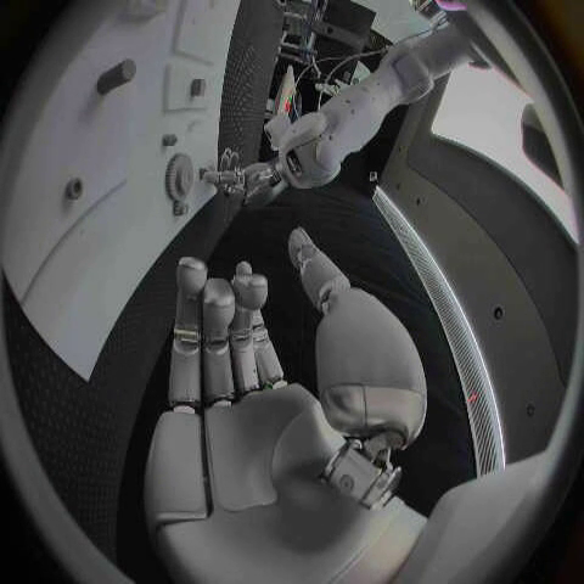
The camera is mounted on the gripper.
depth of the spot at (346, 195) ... 237.0 cm
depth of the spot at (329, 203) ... 193.4 cm
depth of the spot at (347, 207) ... 206.3 cm
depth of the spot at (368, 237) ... 172.0 cm
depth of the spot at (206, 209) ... 34.0 cm
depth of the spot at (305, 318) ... 88.1 cm
